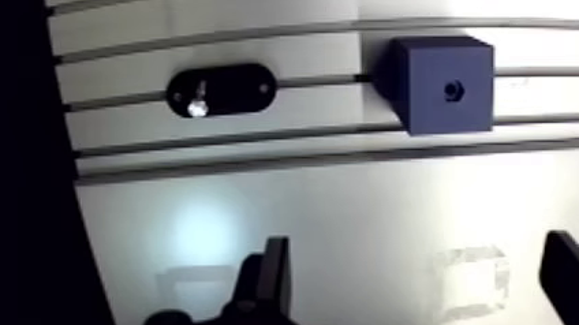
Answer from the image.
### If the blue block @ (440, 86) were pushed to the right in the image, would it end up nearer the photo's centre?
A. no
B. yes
A. no

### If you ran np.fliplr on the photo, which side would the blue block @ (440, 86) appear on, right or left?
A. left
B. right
A. left

